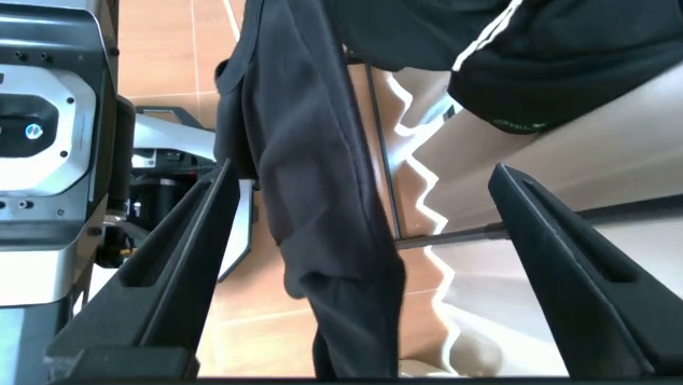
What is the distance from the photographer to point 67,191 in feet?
1.247

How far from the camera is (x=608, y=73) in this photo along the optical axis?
0.470 m

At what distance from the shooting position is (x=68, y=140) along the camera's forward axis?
1.226 feet

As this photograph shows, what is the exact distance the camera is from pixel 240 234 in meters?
0.953

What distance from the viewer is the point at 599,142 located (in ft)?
1.893

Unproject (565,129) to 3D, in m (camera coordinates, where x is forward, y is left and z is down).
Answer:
(0.631, -0.409, -0.114)

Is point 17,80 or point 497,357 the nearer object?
point 17,80

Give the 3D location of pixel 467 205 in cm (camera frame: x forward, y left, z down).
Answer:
(115.5, -41.7, 4.3)

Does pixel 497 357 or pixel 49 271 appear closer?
pixel 49 271

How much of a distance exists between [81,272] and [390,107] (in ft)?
3.905

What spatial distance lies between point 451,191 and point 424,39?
2.466 feet

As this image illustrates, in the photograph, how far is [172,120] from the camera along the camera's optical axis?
3.182ft

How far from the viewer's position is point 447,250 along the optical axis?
1.239m

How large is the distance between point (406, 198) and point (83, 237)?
1.094m

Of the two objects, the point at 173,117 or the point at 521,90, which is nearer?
the point at 521,90

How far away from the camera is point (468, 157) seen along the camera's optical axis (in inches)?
42.70

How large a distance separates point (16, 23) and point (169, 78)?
2.811ft

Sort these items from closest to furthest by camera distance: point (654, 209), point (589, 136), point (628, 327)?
1. point (628, 327)
2. point (654, 209)
3. point (589, 136)

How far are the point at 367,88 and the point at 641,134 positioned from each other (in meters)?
0.986

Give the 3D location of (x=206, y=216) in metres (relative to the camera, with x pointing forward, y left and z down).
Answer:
(0.124, 0.049, 0.008)

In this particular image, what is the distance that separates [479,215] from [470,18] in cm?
72.5

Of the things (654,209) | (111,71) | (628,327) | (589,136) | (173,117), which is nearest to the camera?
(628,327)

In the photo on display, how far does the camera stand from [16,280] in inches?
12.94
